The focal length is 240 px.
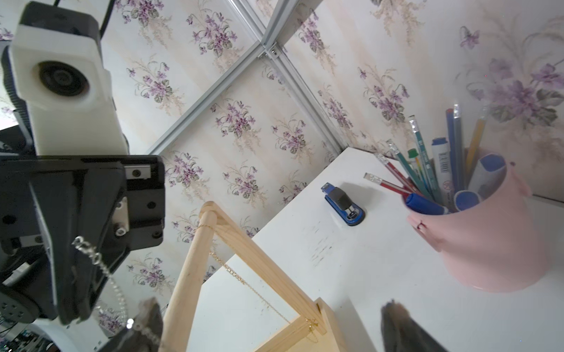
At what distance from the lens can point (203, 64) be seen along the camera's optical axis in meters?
0.689

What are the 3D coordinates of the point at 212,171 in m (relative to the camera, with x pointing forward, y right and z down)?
(0.760, -0.231, -0.013)

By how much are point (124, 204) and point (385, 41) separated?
1.314ft

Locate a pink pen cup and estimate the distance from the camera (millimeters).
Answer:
[492,238], 226 millimeters

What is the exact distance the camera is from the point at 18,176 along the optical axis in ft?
0.415

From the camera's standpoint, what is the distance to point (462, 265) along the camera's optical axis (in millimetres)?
258

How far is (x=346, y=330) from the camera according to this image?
0.330 m

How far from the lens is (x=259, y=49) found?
2.270ft

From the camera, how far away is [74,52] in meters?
0.108

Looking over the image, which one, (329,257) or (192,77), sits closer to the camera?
(329,257)

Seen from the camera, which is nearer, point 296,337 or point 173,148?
point 296,337

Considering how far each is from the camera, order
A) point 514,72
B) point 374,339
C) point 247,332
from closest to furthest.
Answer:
point 514,72 < point 374,339 < point 247,332

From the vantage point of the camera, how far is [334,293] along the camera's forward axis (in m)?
0.387

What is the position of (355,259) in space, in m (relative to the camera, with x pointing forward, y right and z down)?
(0.410, 0.125, 0.135)

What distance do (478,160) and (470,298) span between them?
0.141m

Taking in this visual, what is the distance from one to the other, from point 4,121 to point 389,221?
989 mm

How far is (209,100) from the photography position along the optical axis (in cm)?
69.6

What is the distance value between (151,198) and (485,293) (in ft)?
1.138
